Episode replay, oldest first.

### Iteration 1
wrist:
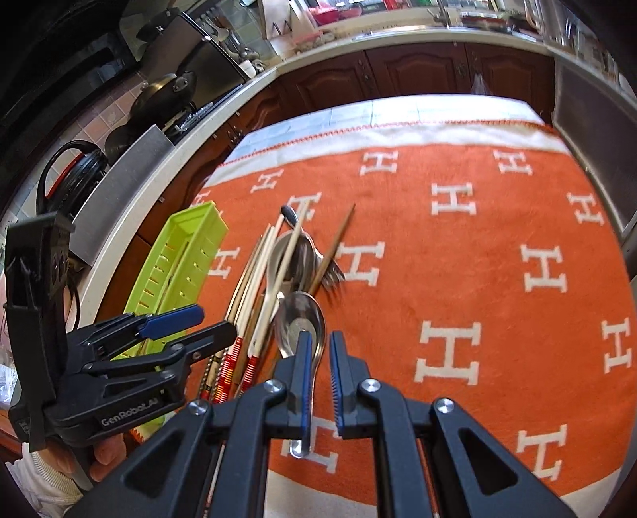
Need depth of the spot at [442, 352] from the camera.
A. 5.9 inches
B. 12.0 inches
A
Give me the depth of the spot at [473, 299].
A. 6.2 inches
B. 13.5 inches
A
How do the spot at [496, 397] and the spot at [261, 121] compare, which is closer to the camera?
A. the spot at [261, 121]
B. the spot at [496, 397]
B
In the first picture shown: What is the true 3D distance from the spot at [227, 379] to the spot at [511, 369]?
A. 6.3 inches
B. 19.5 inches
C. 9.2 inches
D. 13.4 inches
C
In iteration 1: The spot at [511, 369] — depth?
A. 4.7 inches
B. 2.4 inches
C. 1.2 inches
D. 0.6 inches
A

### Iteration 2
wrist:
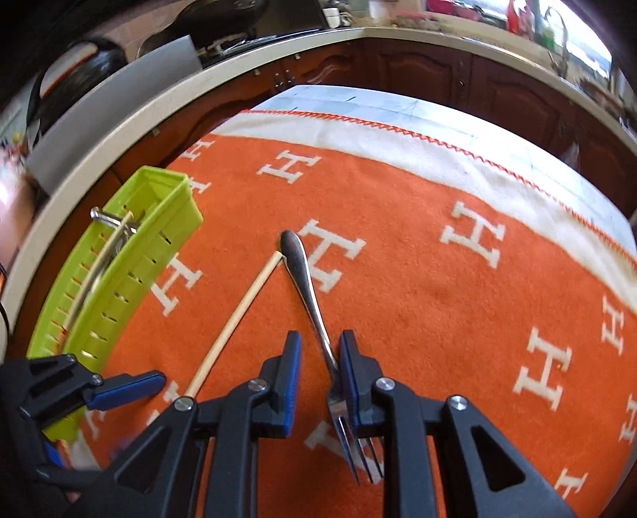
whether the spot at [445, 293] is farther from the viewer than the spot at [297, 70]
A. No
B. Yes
A
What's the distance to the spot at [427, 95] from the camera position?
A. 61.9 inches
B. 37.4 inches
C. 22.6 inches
C
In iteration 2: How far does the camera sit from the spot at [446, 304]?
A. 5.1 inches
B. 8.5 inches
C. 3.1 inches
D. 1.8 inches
A

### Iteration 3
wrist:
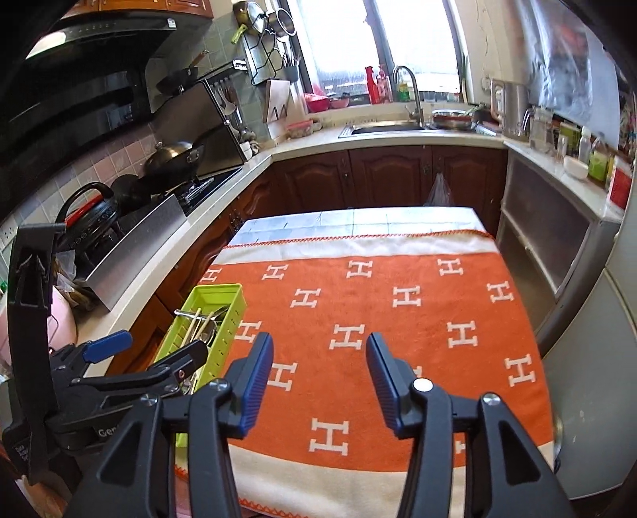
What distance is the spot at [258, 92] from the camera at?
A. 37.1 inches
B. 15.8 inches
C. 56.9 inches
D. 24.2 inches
A
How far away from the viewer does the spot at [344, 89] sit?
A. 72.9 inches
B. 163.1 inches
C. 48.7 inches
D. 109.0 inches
C
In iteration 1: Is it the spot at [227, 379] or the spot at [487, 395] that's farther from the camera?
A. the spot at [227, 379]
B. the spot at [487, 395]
A
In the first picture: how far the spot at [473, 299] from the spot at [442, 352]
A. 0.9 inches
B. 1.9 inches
B
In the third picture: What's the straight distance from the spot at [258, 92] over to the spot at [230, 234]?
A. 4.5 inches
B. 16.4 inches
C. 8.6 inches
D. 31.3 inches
D
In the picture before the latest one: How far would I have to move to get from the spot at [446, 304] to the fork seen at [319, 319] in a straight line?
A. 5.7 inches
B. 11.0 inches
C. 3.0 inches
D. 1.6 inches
C
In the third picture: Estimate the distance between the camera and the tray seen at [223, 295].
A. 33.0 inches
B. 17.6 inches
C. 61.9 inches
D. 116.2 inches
B
